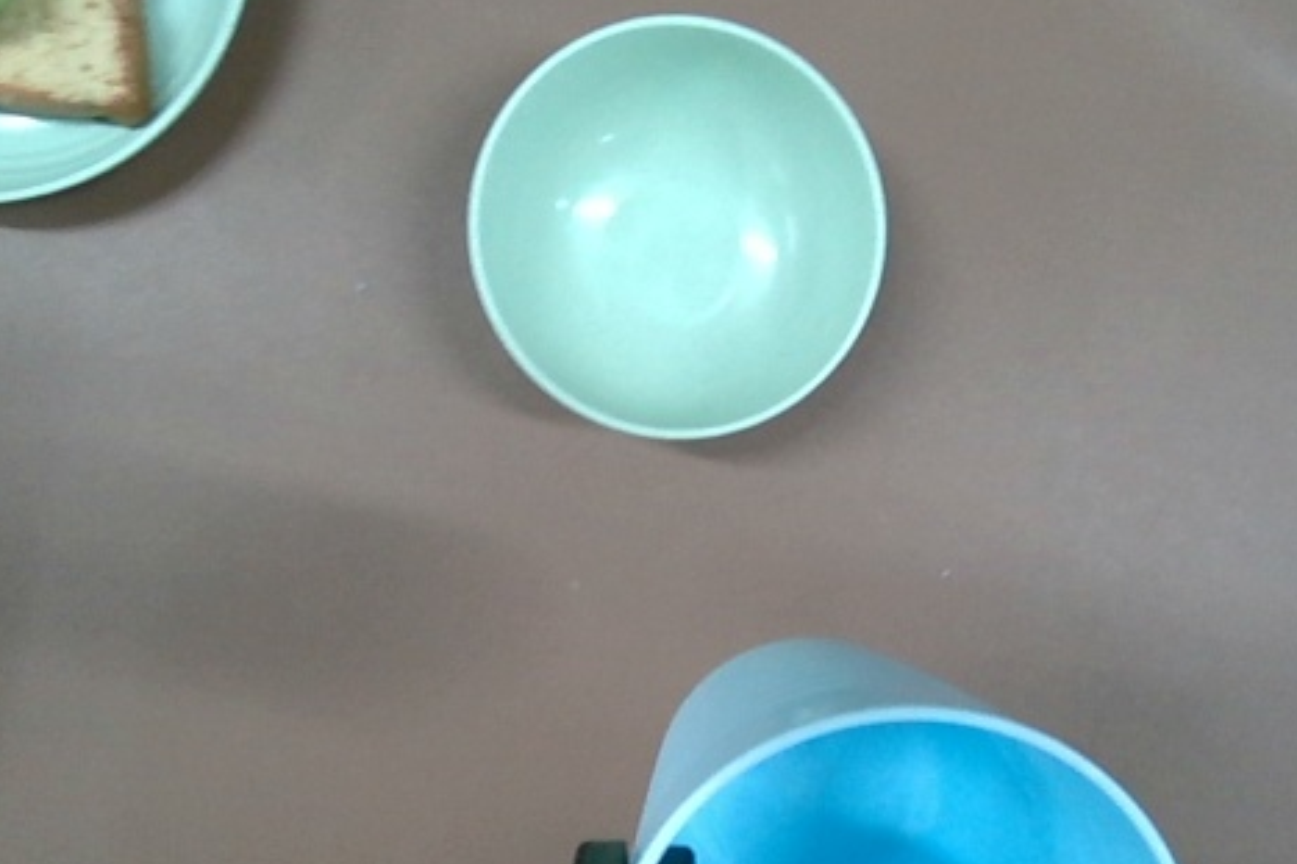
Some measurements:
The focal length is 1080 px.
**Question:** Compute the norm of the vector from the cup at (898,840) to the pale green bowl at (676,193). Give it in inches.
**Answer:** 10.5 inches.

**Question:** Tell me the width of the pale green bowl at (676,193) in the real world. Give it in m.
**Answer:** 0.134 metres.

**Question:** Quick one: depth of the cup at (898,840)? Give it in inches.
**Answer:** 8.1 inches.

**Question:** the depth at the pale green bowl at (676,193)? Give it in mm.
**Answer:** 393 millimetres.

